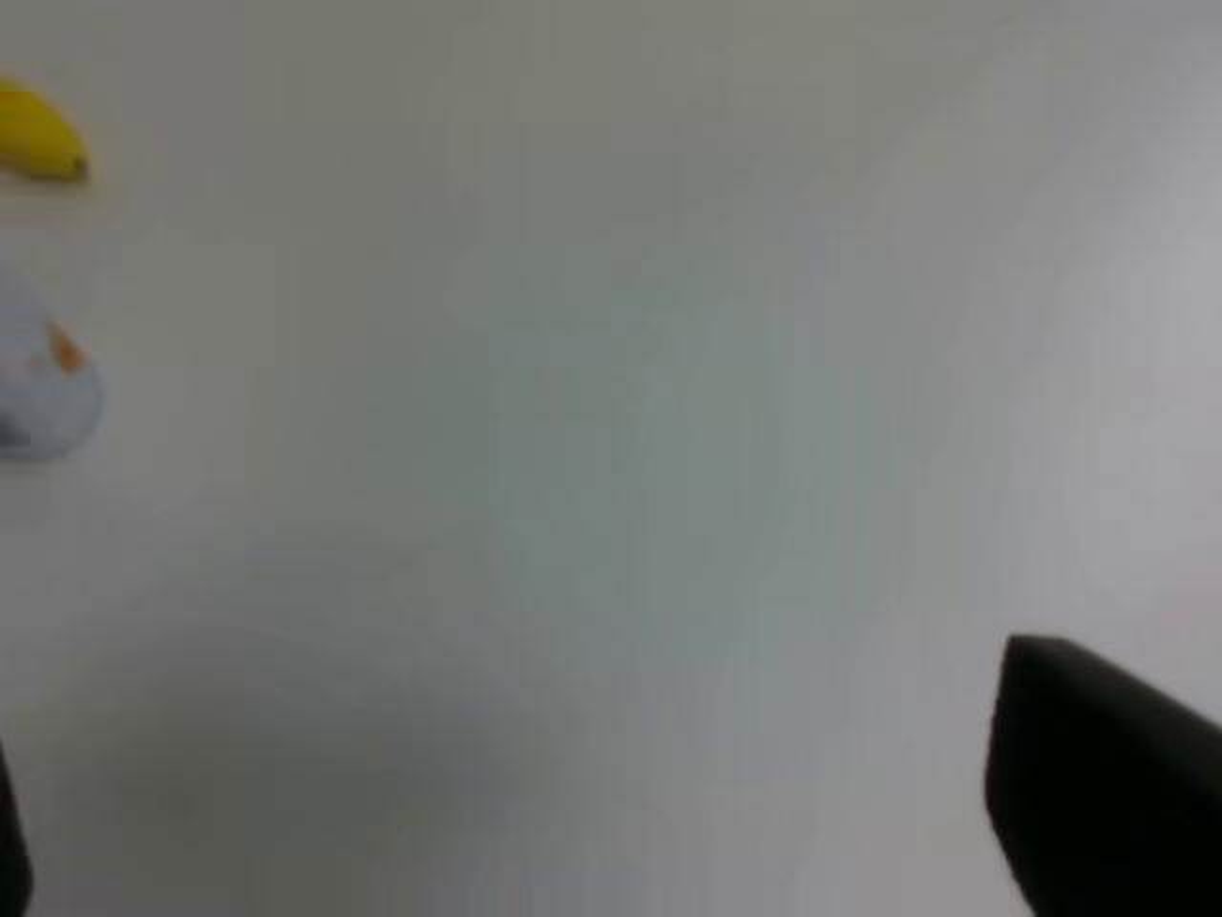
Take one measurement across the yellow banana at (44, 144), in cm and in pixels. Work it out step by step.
Actual size: about 3.3 cm
Edges: (44, 98), (44, 180)
Size in pixels = 180 - 98 = 82 px
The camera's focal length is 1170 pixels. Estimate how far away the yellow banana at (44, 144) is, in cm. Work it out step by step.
Distance = focal length * actual size / size in pixels = 1170 * 3.3 / 82 = 47.1 cm
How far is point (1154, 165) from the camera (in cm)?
46.4
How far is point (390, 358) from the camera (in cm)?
45.0
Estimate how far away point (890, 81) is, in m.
0.494
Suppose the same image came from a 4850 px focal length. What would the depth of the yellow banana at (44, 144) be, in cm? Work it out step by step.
Distance = focal length * actual size / size in pixels = 4850 * 3.3 / 82 = 195.2 cm
